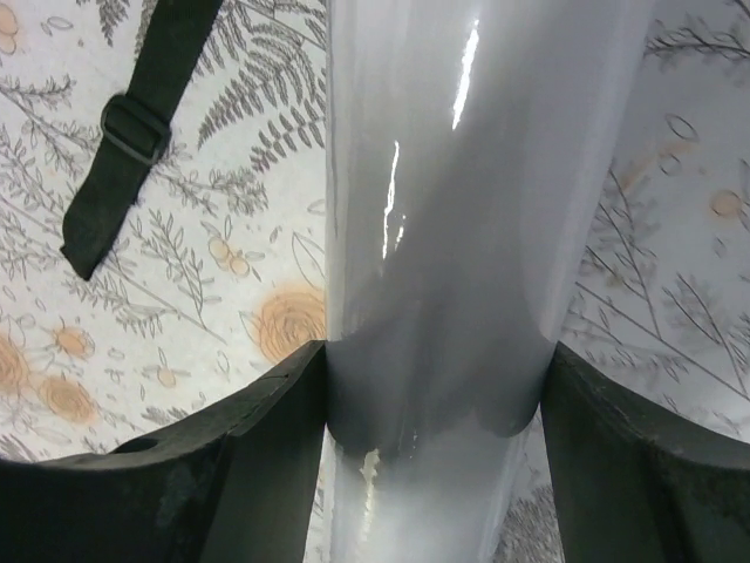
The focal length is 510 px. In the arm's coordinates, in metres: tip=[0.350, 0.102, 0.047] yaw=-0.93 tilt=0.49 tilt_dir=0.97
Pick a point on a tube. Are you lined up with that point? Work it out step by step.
Tube: at (478, 85)
Spot straight below the gripper: (434, 349)
Error right in the picture ≈ 0.014 m
Error up in the picture ≈ 0.073 m
Picture right, in the arm's axes = (cos(yaw), sin(yaw)) = (cos(-0.93), sin(-0.93)) = (0.598, -0.802)
Picture up, in the arm's axes = (-sin(yaw), cos(yaw)) = (0.802, 0.598)
Move = error right × picture right + error up × picture up = 0.014 × (0.598, -0.802) + 0.073 × (0.802, 0.598) = (0.067, 0.032) m
Target = tip + move = (0.350, 0.102) + (0.067, 0.032) = (0.417, 0.134) m
Distance to move = √(0.067² + 0.032²) = 0.074 m
Lined up (within 0.02 m)? 0.074 ≥ 0.02, so no
